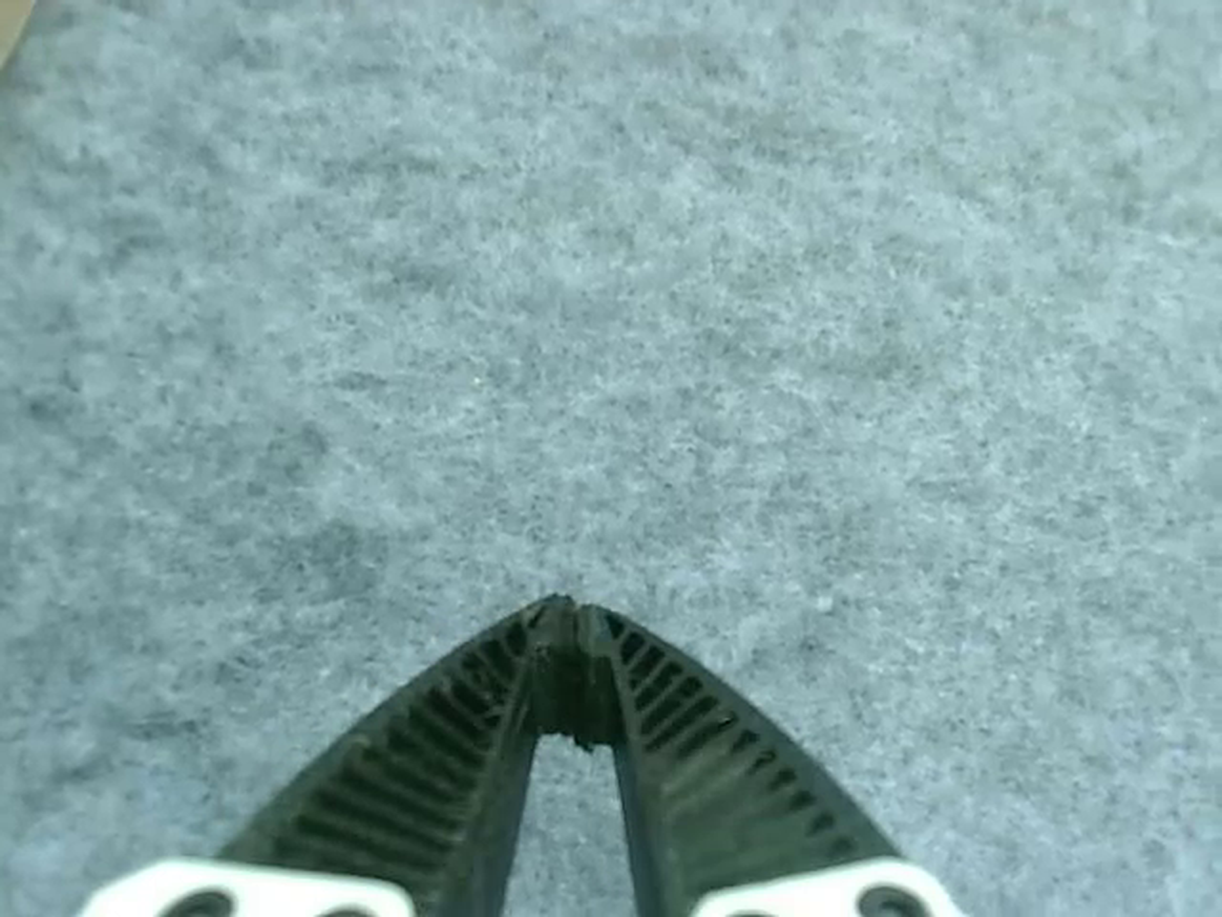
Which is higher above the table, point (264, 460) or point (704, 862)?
Point (704, 862)
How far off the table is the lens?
14.3 cm
